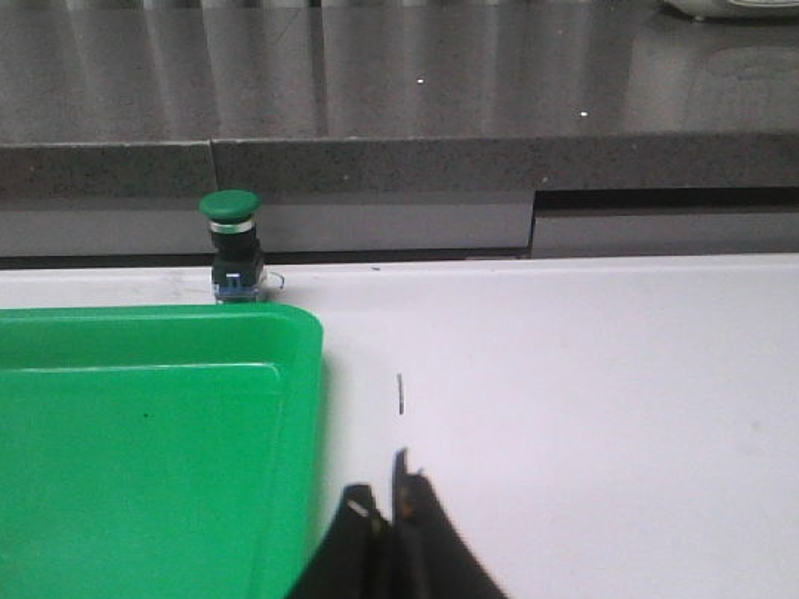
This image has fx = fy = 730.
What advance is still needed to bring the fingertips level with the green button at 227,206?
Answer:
35.0 centimetres
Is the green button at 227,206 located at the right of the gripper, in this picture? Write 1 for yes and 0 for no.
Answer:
0
